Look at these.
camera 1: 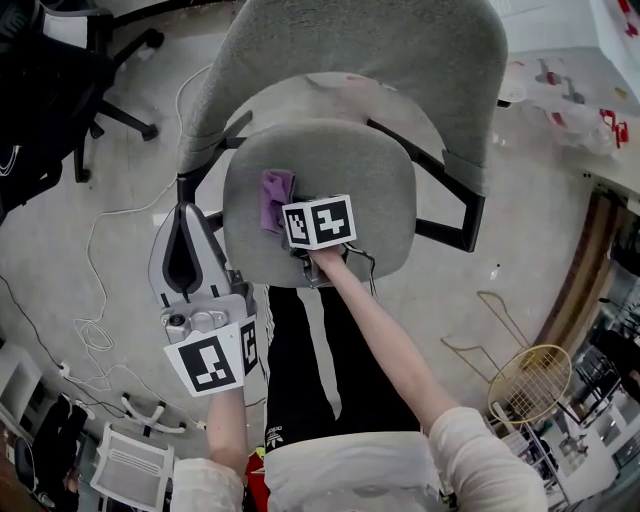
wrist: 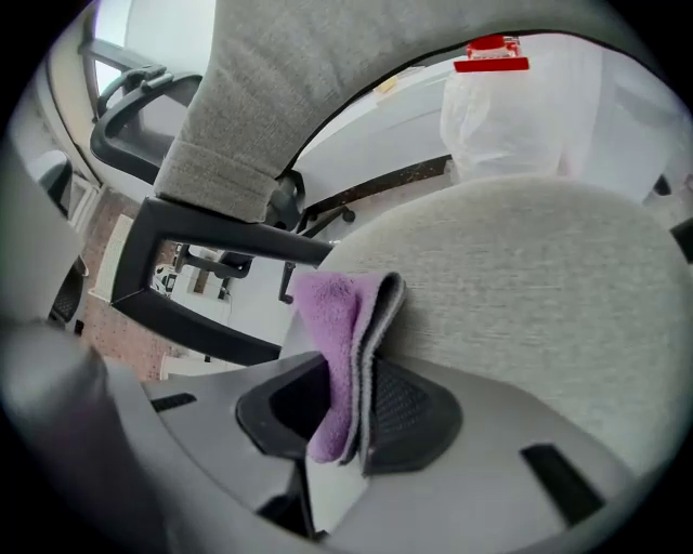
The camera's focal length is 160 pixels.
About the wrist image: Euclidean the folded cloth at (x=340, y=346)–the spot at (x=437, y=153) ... 0.791 meters.
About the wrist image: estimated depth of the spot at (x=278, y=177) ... 0.166 meters.
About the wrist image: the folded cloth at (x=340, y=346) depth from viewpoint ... 0.090 meters.
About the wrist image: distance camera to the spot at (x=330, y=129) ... 0.567 meters.
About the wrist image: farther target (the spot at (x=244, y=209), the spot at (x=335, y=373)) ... The spot at (x=244, y=209).
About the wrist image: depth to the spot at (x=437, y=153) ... 0.538 meters.
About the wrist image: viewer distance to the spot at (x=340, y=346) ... 0.090 meters.
